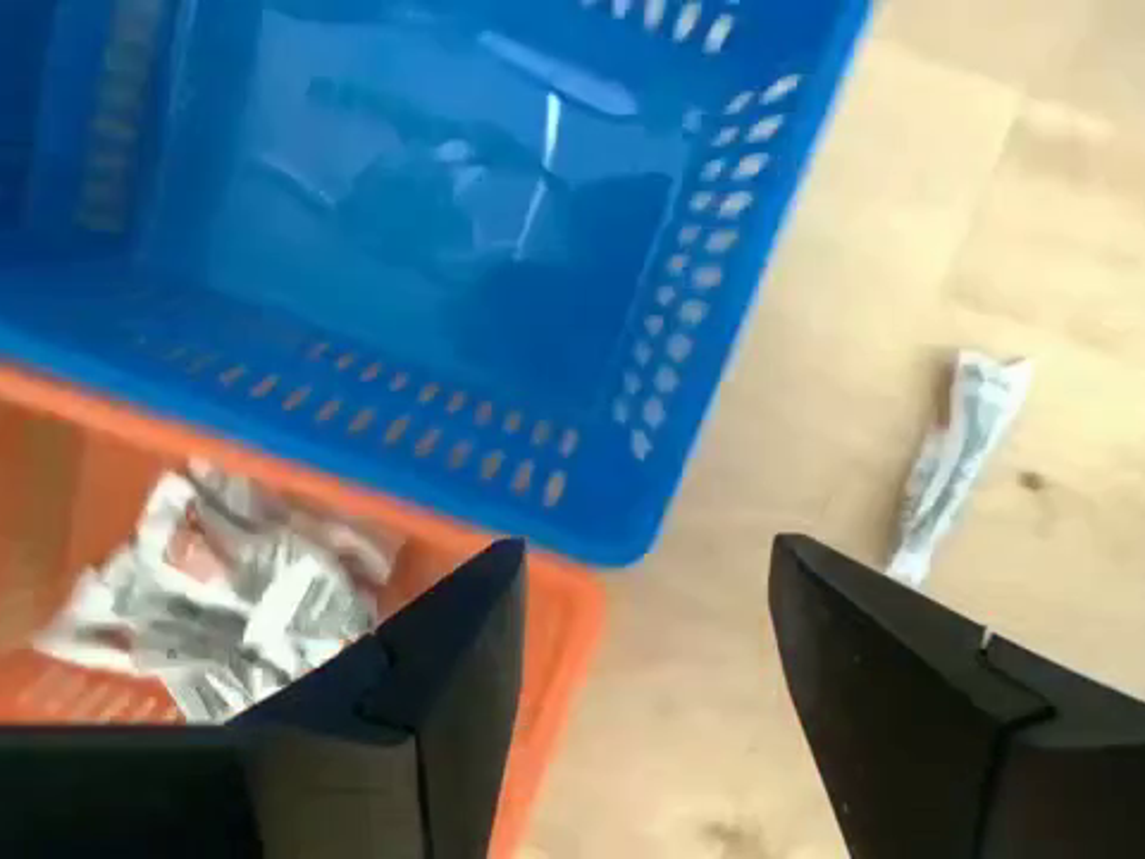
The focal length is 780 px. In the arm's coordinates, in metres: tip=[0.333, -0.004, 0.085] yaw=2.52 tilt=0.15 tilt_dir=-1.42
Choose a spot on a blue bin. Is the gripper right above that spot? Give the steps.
Blue bin: at (401, 215)
Going straight down, the gripper lands at: (644, 478)
Error right in the picture ≈ -0.059 m
Error up in the picture ≈ 0.049 m
Picture right, in the arm's axes = (cos(yaw), sin(yaw)) = (cos(2.52), sin(2.52)) = (-0.813, 0.582)
Picture up, in the arm's axes = (-sin(yaw), cos(yaw)) = (-0.582, -0.813)
Move = error right × picture right + error up × picture up = -0.059 × (-0.813, 0.582) + 0.049 × (-0.582, -0.813) = (0.019, -0.074) m
Target = tip + move = (0.333, -0.004) + (0.019, -0.074) = (0.352, -0.078) m
Length of the move = √(0.019² + (-0.074)²) = 0.076 m
Lined up (within 0.02 m)? 0.076 ≥ 0.02, so no
